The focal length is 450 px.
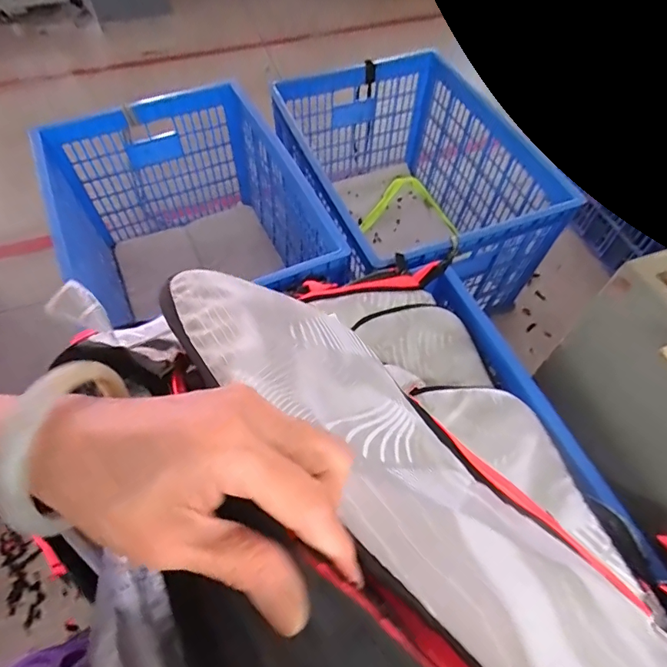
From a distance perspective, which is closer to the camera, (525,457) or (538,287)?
(525,457)

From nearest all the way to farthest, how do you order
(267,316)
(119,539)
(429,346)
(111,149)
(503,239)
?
1. (119,539)
2. (267,316)
3. (429,346)
4. (503,239)
5. (111,149)

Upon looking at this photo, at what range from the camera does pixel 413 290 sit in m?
1.009

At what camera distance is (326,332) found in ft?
1.618

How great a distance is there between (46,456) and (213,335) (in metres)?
0.159

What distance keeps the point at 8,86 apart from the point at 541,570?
2.441 m

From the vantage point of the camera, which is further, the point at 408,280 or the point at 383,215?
the point at 383,215

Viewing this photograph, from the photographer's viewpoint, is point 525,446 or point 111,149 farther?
point 111,149

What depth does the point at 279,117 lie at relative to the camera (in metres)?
1.404

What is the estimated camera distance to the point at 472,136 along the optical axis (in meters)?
1.490

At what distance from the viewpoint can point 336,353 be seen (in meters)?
0.472

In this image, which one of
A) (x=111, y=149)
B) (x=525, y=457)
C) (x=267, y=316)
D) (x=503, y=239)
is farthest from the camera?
(x=111, y=149)

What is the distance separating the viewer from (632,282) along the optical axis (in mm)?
757

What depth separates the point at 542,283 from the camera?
5.271 ft

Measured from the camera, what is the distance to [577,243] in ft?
5.478

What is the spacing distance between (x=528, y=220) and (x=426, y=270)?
354mm

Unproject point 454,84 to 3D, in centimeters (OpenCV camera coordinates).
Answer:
(39.4, -81.1, 147.6)

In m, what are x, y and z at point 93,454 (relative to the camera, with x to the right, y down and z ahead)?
(-0.083, 0.042, 0.158)

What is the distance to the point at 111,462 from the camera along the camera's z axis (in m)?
0.156

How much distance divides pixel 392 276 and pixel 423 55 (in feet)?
3.057

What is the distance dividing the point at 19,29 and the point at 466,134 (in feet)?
5.754

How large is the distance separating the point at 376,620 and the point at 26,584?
130.4 cm

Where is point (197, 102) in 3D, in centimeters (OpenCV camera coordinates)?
(-41.5, -70.3, 138.2)
